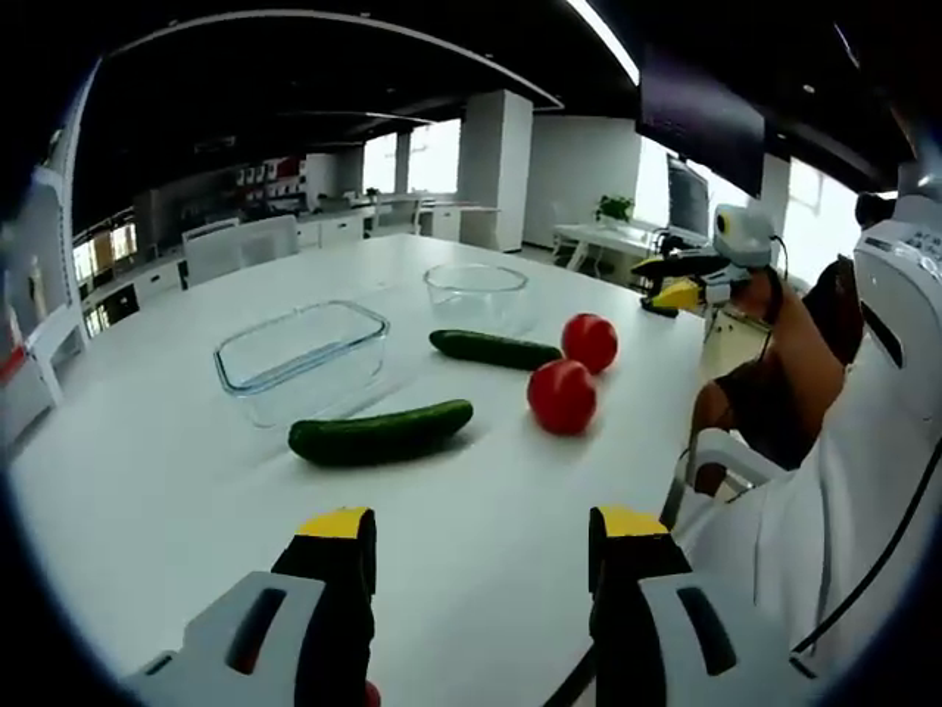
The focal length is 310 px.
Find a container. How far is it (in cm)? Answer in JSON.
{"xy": [296, 367], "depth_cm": 24.3}
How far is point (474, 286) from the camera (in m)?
0.55
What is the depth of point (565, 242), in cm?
234.9
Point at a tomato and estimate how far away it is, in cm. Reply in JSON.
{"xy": [561, 391], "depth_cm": 26.2}
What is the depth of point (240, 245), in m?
0.80
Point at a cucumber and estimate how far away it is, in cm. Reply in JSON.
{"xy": [409, 433], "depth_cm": 23.8}
